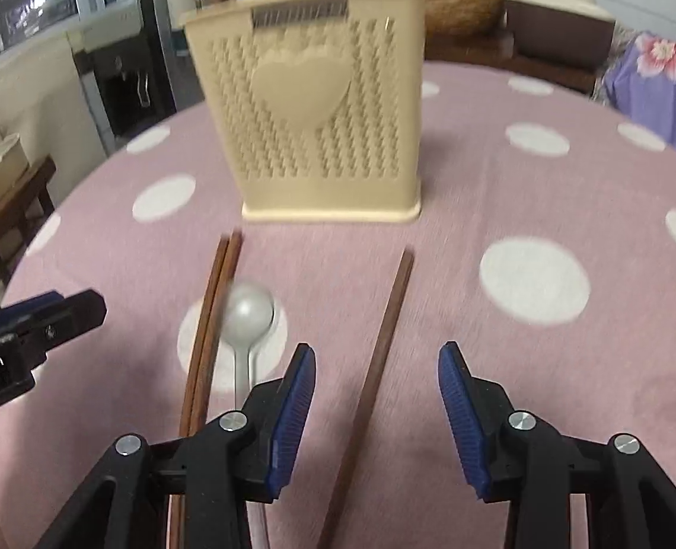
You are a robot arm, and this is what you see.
Range to the spot at [376, 166]? Answer: 218 mm.
How far does the camera sit from the spot at [309, 424]? Answer: 157 mm.
camera to the spot at [89, 380] distance pls Answer: 183 mm.
The spot at [329, 67] is how far from the camera? Answer: 172 mm.
